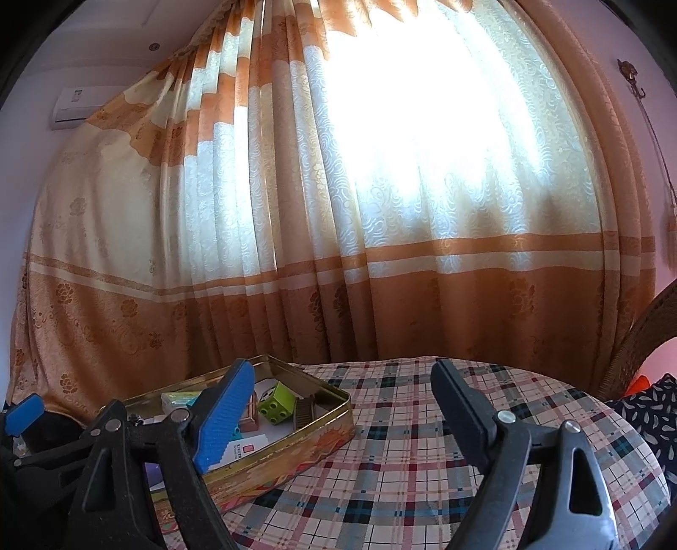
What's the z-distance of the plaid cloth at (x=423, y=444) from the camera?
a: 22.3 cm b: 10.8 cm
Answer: a: 22.3 cm
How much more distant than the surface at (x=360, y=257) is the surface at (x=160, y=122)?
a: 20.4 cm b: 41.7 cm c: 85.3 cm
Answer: b: 41.7 cm
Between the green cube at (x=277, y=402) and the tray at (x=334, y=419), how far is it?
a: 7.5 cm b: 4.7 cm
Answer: a: 7.5 cm
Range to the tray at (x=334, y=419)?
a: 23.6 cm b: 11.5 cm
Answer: a: 23.6 cm
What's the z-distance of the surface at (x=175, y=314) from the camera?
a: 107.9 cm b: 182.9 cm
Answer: a: 107.9 cm
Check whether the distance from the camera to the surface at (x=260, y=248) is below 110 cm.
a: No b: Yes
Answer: b: Yes
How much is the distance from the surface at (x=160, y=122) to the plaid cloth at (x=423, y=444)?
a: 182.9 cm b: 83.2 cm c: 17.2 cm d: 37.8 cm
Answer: a: 182.9 cm
